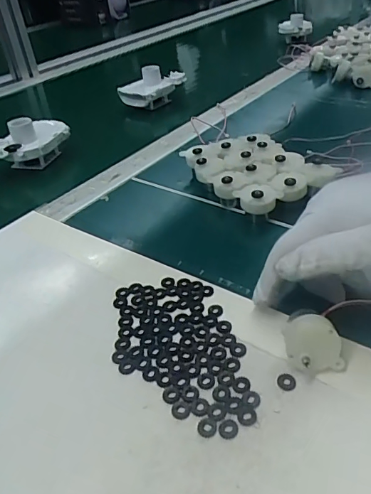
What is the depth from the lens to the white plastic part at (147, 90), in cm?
68.1
